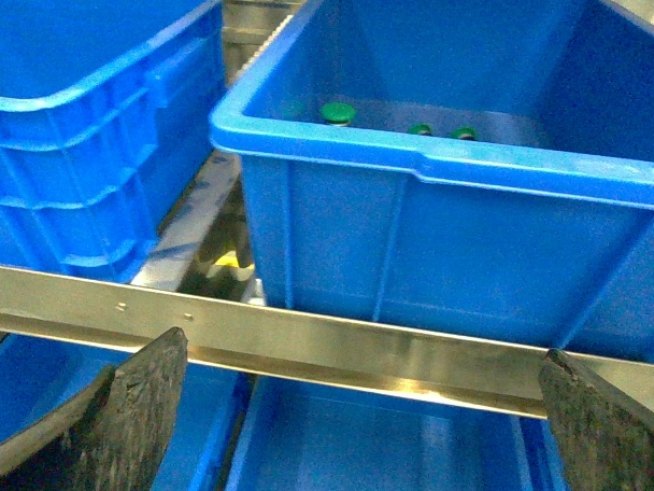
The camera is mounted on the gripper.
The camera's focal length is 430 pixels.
From where the picture was taken, the surface at [382, 251] is about 27.2 centimetres away.
The distance from the camera to the surface at [594, 229] is 23.3 centimetres.
Judging by eye, the surface at [315, 160] is 22.4 centimetres from the camera.
Measured from the camera, the surface at [337, 321] is 28.8 centimetres away.
The distance of the surface at [337, 321] from the surface at [458, 281] is about 8.4 centimetres.
